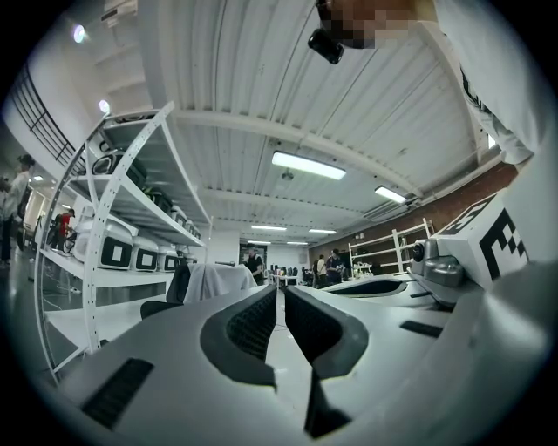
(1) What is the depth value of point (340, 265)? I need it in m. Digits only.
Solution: 3.53
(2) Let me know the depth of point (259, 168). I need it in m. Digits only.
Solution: 2.38
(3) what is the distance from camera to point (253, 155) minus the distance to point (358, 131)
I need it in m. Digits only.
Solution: 0.53
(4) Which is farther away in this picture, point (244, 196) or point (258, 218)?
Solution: point (258, 218)
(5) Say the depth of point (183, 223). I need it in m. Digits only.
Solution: 1.30
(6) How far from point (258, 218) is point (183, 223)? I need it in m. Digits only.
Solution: 3.23
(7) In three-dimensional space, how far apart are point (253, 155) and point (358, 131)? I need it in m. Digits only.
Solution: 1.69
